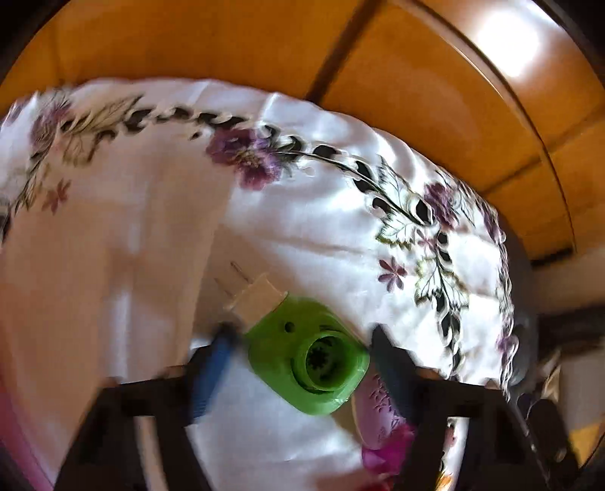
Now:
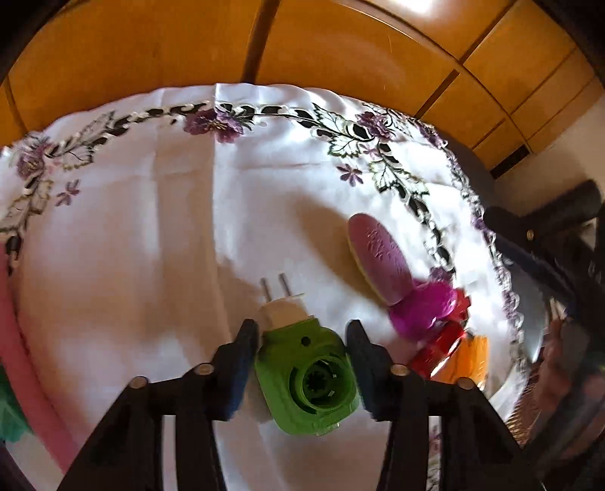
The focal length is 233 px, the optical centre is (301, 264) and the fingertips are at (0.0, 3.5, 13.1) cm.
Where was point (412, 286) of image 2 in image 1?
[402, 435]
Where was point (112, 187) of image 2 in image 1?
[100, 207]
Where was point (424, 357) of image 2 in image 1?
out of view
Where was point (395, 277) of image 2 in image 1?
[386, 429]
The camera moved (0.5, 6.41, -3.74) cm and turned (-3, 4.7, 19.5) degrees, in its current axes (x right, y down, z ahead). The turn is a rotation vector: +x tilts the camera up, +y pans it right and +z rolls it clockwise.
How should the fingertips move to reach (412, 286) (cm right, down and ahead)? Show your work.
In image 1: (402, 435)
Lens distortion: too large to triangulate
Depth ≈ 16.3 cm
Right of the camera ≈ 8.5 cm
Down from the camera ≈ 1.7 cm
Offset = (right, down, depth) - fingertips = (8.5, 1.7, 16.3) - (0.0, 3.5, 13.1) = (8.5, -1.8, 3.2) cm
Would the fingertips close on that exact spot? no
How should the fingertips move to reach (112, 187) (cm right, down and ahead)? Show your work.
In image 1: (100, 207)
Lens distortion: too large to triangulate
Depth ≈ 12.6 cm
Right of the camera ≈ -14.2 cm
Down from the camera ≈ -5.8 cm
Offset = (right, down, depth) - fingertips = (-14.2, -5.8, 12.6) - (0.0, 3.5, 13.1) = (-14.2, -9.3, -0.5) cm
Would the fingertips close on that exact spot? no
